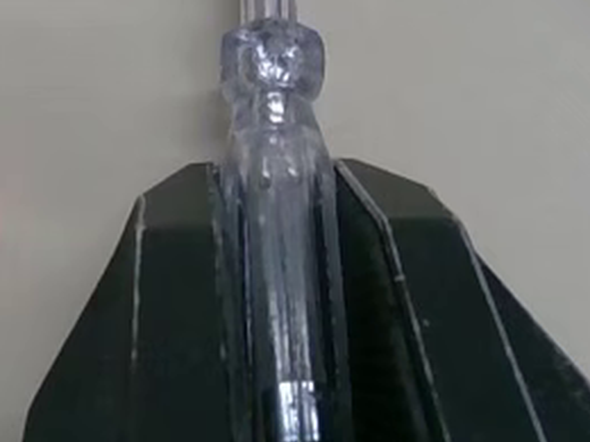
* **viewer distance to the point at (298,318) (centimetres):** 8.7
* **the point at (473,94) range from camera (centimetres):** 10.8
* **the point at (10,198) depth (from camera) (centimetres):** 9.9
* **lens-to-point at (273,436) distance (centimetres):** 8.1
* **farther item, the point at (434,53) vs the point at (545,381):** point at (434,53)
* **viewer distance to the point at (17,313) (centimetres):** 9.4
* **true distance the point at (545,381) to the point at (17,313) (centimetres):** 5.5
